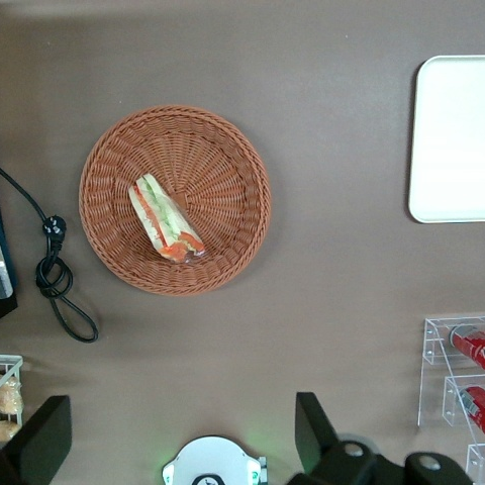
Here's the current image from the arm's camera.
<question>Please say whether the basket near (226, 172) is too wide for gripper fingers that open to 10 centimetres.
[A] No [B] Yes</question>
<answer>[B]</answer>
<question>The camera is staying still. Which way should the sandwich near (165, 217) move so it's centred from side to side in the photo?
[A] left [B] right</question>
<answer>[B]</answer>
